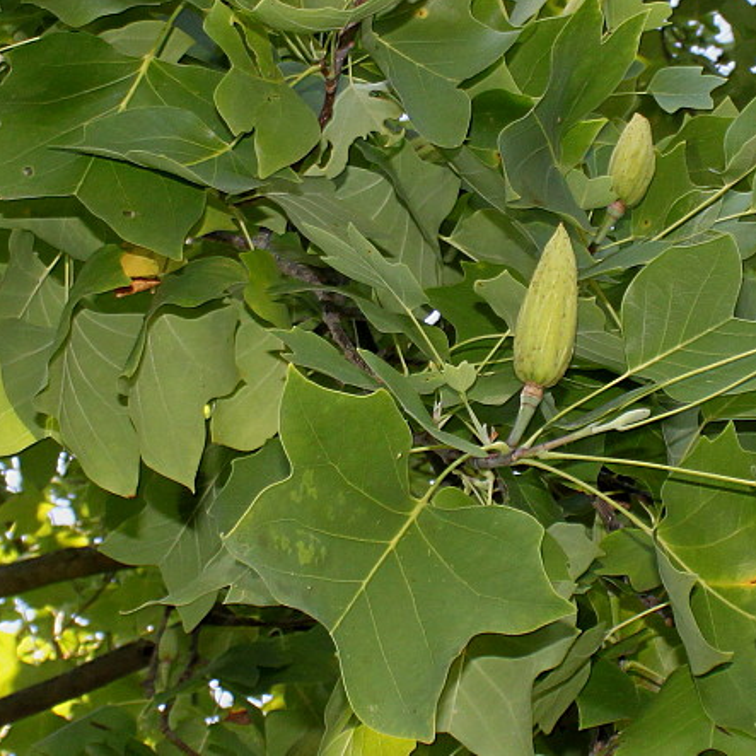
the leaf stem near [652, 468] depth estimate (centimetres): 81
closer to camera (the green leaf near [386, 557] vs the thin twig near [316, 284]): green leaf
the green seed pod near [548, 316] depth estimate (centimetres): 77
point [166, 137] or point [236, 417] farther away: point [236, 417]
point [437, 98] depth estimate (centimetres): 83
point [364, 436] observed depth (centimetres): 76
spatial distance the green seed pod near [548, 316] to the leaf stem near [652, 468] (centimetres): 9
3D dist point [236, 417] to the thin twig near [316, 284] (centimetres): 10
